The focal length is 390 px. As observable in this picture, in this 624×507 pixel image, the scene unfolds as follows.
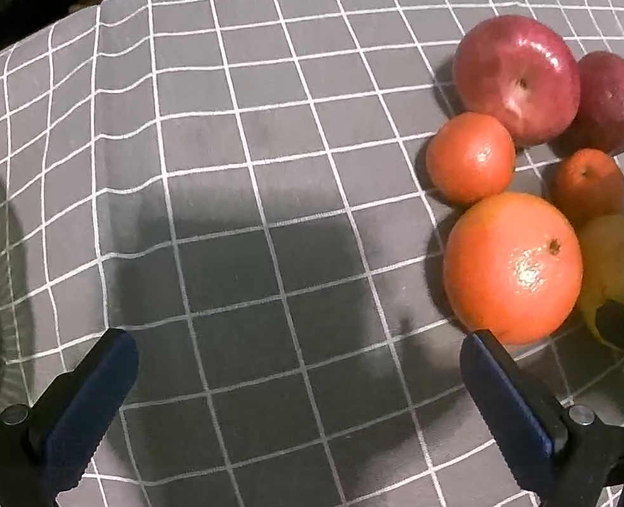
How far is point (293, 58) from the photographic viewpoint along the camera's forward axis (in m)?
0.204

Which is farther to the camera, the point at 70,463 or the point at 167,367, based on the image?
the point at 167,367

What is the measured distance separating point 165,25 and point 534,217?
22.3 centimetres

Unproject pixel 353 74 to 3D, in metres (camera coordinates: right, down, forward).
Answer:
(0.024, -0.102, 0.206)

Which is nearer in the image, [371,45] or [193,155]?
[193,155]

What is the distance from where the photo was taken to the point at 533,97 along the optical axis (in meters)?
0.157

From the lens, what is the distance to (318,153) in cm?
19.0

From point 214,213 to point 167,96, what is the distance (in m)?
0.071

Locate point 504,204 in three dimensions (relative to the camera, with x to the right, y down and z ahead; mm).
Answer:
(79, -18, 144)

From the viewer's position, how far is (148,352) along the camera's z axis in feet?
0.476

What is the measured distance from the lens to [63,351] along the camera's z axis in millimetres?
153

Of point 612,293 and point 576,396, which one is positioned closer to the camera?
point 612,293

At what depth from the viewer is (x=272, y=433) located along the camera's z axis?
5.75 inches

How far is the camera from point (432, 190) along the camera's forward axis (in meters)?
0.192

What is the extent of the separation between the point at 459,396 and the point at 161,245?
0.149 metres

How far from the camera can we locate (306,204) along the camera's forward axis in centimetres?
18.0

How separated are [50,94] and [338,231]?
0.654 feet
